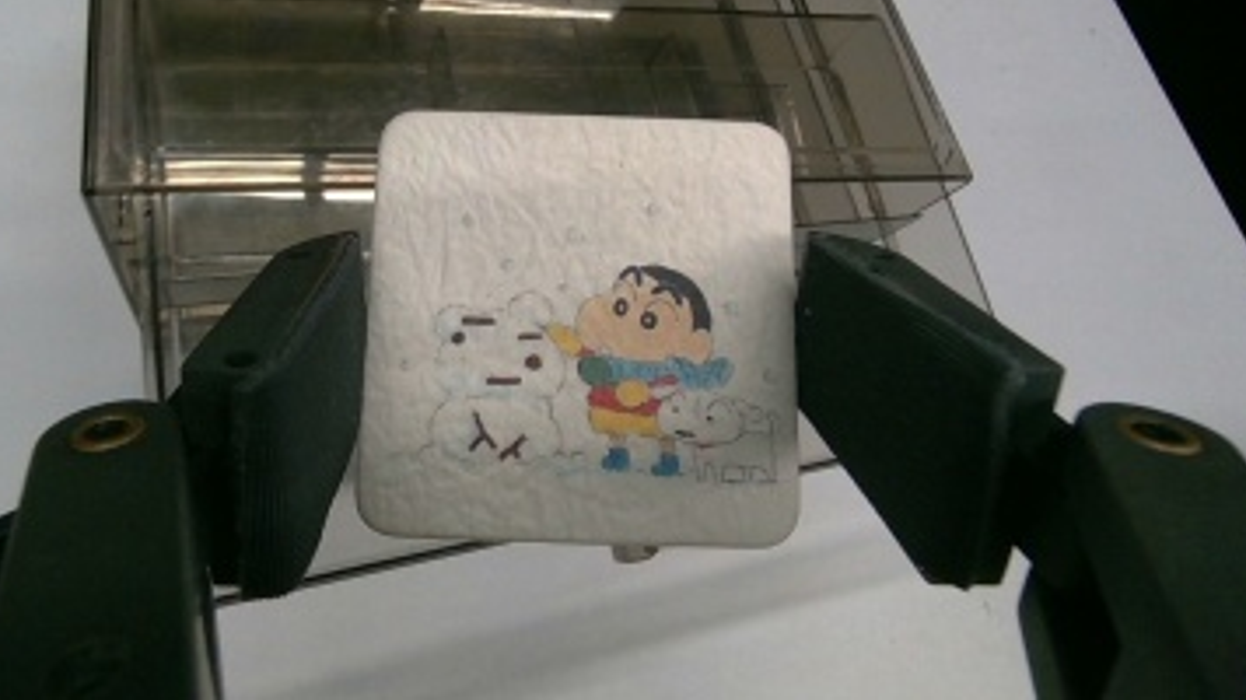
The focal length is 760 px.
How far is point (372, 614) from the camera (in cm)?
22.7
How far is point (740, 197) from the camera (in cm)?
9.3
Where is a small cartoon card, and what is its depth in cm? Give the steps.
Pixel: (582, 362)
Endpoints: (370, 323), (793, 335)
Apparent size = √((793 − 370)² + (335 − 323)²) = 423 px
Real size ≈ 5.0 cm
Depth = focal length × real size ÷ apparent size = 760 × 5.0 ÷ 423 = 9.0 cm
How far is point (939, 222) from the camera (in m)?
0.227
